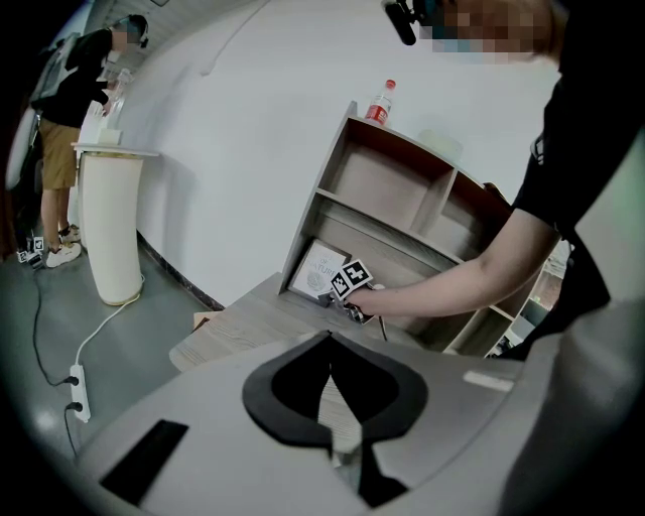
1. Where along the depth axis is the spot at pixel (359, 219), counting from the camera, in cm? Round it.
48 centimetres
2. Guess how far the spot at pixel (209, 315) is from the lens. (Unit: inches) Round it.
26 inches
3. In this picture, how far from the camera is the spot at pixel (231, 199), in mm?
573 millimetres
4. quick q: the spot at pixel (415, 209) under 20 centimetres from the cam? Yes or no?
No
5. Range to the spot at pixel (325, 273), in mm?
521 millimetres
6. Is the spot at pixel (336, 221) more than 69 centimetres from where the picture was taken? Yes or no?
No
